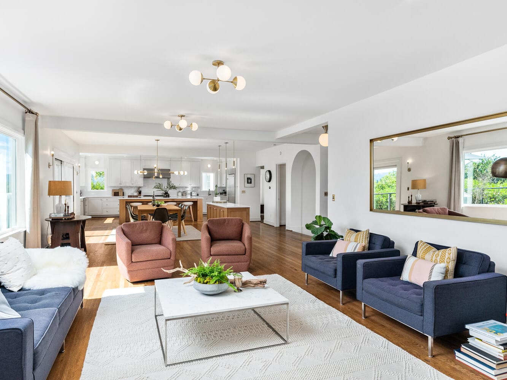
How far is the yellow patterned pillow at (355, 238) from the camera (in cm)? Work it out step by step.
Endpoints: (343, 239), (369, 239)
Real span ≈ 31.5 cm
Apparent span = 369 - 343 = 26 px
Focal length ≈ 330 px
Depth = focal length · real span / apparent span = 330 · 31.5 / 26 = 399.8 cm
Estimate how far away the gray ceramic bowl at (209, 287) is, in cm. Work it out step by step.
Endpoints: (192, 284), (229, 287)
Real span ≈ 29.6 cm
Apparent span = √((229 - 192)² + (287 - 284)²) = 37 px
Depth = focal length · real span / apparent span = 330 · 29.6 / 37 = 264.0 cm
